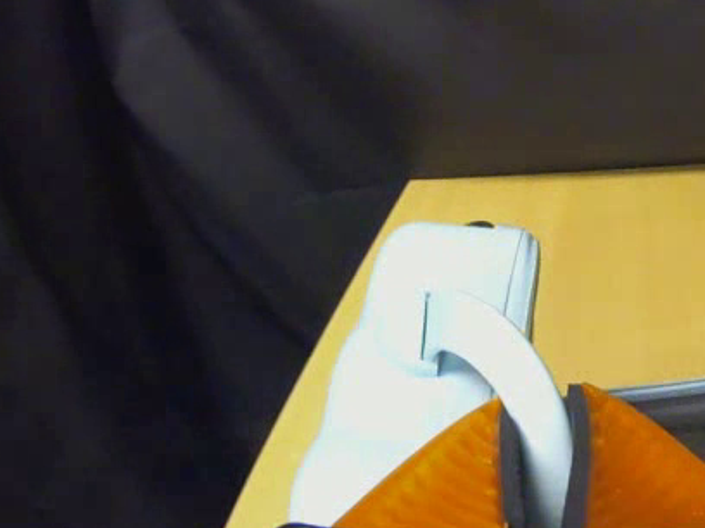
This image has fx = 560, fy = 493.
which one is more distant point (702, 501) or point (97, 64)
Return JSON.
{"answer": "point (97, 64)"}

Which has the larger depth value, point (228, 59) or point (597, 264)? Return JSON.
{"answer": "point (228, 59)"}

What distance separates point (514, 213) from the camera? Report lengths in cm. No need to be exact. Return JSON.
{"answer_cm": 34}

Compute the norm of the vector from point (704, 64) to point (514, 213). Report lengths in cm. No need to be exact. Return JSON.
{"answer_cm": 16}

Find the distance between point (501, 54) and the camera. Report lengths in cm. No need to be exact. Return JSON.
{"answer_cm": 29}

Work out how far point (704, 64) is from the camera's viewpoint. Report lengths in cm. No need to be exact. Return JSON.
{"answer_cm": 25}

